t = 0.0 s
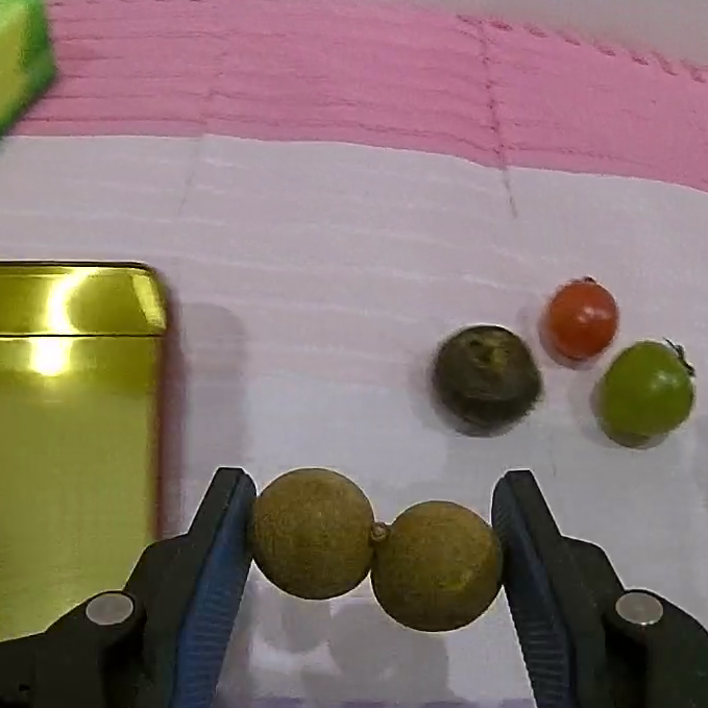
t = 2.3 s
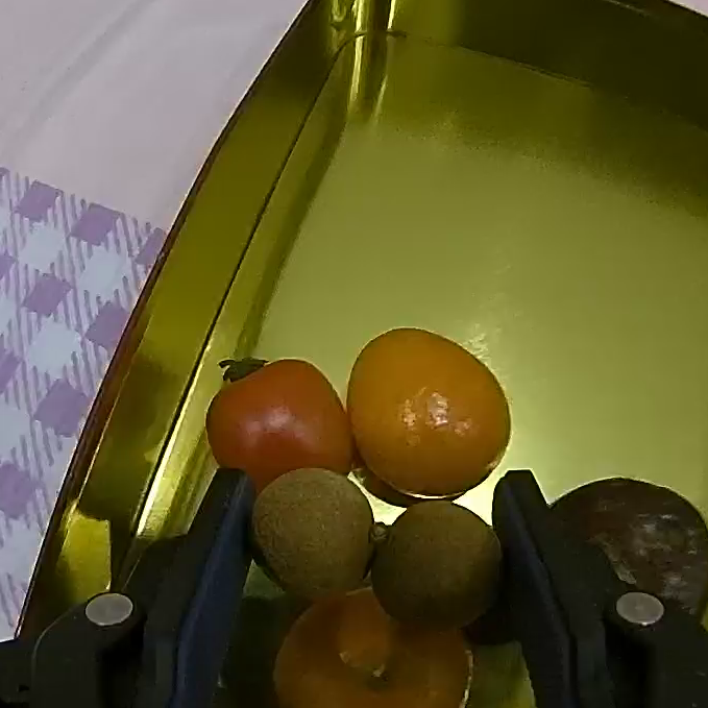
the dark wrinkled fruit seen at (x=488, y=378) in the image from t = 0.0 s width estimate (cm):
3.9
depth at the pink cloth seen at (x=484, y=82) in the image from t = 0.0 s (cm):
36.6
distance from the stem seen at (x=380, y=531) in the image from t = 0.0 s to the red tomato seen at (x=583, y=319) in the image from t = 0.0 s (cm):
16.8
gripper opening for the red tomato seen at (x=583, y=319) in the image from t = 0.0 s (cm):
3.6
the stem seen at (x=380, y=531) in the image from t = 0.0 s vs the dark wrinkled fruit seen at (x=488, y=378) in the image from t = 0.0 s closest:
stem
